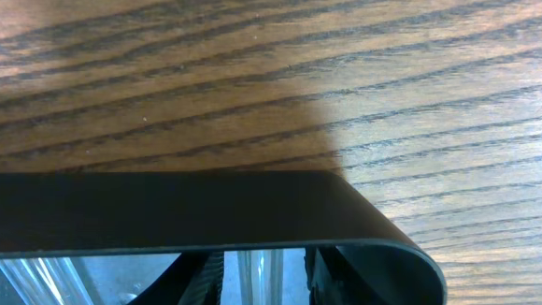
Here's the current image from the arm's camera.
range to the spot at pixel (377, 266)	8.6 cm.
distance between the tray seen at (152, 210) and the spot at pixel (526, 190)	13.0 cm.
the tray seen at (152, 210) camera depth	6.8 cm.
